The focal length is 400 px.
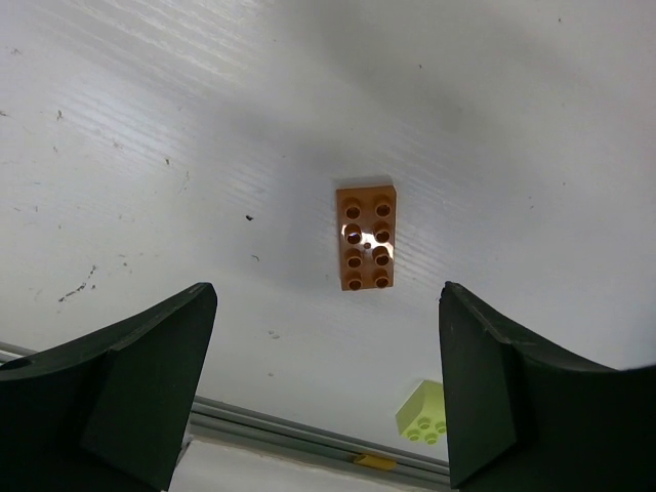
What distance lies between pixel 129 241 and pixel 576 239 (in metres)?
0.265

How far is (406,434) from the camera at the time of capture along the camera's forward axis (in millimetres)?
314

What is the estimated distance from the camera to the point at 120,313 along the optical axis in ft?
0.837

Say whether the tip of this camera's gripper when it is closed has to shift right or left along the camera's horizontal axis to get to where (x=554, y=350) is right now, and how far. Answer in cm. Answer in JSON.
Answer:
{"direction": "right", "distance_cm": 5.5}

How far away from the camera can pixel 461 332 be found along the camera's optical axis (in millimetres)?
113

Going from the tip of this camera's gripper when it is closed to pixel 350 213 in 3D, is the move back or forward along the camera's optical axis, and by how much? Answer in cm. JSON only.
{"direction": "forward", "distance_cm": 6.5}

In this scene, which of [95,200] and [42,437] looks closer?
[42,437]

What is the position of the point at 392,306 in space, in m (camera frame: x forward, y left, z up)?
(0.265, -0.042, -0.038)

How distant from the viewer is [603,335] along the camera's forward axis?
29.2 cm

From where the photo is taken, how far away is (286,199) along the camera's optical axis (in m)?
0.219

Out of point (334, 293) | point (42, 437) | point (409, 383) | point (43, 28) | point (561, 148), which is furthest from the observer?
point (409, 383)

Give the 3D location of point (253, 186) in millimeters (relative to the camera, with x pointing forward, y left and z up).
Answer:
(213, 39, 34)

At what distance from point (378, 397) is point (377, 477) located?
11.9 centimetres

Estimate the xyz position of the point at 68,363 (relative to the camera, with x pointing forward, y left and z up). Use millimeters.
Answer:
(78, 51, -22)

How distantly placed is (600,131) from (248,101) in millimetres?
180

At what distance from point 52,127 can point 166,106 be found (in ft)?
0.186

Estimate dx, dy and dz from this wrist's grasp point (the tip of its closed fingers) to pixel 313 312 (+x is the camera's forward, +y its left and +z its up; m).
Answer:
(0.114, 0.004, -0.024)

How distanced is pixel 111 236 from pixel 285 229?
98 mm

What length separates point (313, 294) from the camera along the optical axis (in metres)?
0.255

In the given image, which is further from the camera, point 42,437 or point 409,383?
point 409,383

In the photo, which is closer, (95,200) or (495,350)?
(495,350)

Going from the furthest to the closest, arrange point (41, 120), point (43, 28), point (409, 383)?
point (409, 383) → point (41, 120) → point (43, 28)

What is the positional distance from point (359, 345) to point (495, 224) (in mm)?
122

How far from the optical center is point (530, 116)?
0.659 feet

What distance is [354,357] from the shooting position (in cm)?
28.9

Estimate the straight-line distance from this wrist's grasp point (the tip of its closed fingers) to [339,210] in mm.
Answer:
76

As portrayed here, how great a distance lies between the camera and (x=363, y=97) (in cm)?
19.2
